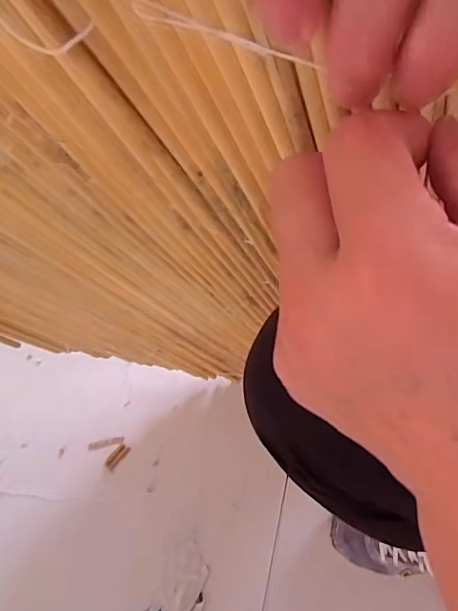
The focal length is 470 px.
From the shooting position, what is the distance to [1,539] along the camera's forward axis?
2.288 ft

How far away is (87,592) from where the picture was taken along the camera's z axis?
0.648 m

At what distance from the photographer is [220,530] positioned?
2.065ft

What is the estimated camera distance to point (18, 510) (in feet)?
2.279

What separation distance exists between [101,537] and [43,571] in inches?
3.75

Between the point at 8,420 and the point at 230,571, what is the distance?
0.381 m

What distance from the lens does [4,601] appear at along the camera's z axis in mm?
675

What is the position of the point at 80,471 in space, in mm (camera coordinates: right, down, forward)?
(-187, 241, 693)

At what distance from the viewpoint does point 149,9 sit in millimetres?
153

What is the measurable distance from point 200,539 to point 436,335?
0.626 metres

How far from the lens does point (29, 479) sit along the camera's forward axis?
70.6cm

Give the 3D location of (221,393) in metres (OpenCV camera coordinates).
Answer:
(0.004, 0.142, 0.720)

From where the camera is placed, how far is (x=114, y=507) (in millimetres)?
663

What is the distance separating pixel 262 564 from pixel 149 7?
2.119 feet

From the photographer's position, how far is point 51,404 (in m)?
0.745

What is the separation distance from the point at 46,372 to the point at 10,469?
0.457 ft

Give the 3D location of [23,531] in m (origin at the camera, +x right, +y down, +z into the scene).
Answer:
(-0.259, 0.317, 0.688)
